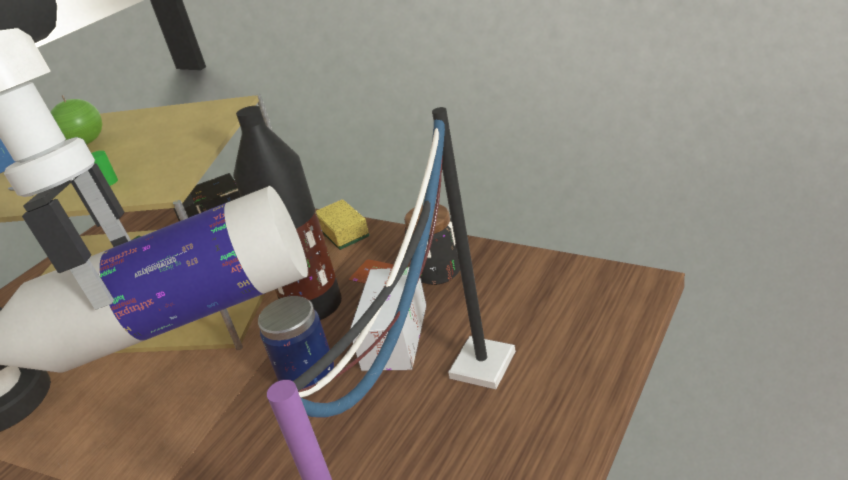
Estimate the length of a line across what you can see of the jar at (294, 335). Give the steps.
True size ≈ 7.2 cm
Endpoints: (265, 348), (321, 325)
Size in pixels = √((321 - 265)² + (348 - 325)²) = 61 px
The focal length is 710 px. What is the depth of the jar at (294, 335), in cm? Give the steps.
Distance = focal length · true size / size in pixels = 710 · 7.2 / 61 = 83.8 cm
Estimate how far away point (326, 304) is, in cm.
100.7
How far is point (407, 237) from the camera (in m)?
0.663
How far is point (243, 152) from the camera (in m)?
0.884
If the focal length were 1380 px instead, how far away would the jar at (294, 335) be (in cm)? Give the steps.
Distance = focal length · true size / size in pixels = 1380 · 7.2 / 61 = 162.9 cm
